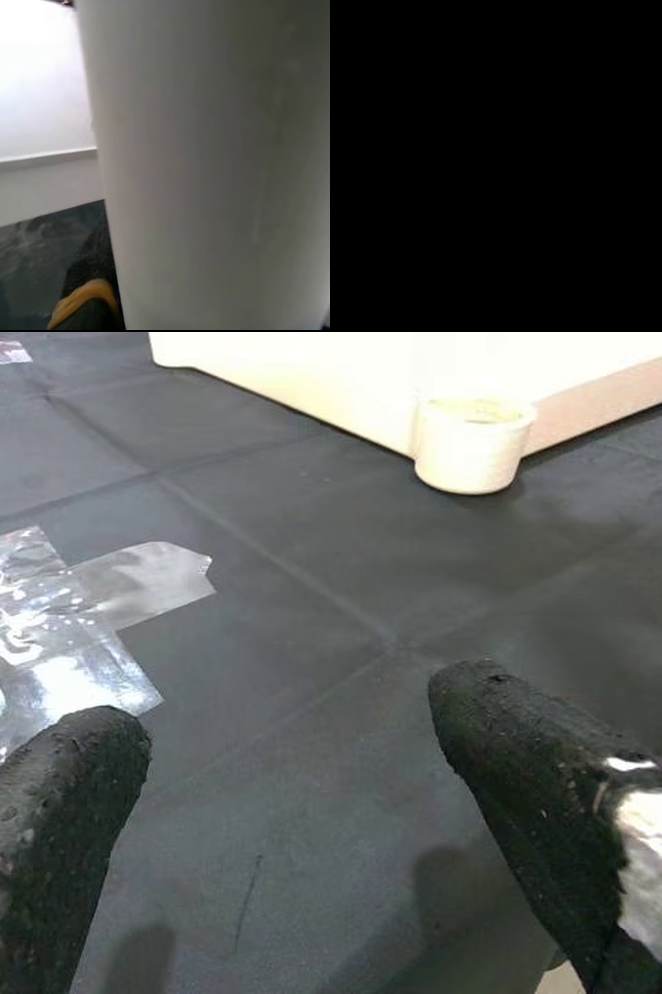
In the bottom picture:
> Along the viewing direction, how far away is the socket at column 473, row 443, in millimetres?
284 millimetres.
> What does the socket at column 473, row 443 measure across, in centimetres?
Maybe 5.7 centimetres.
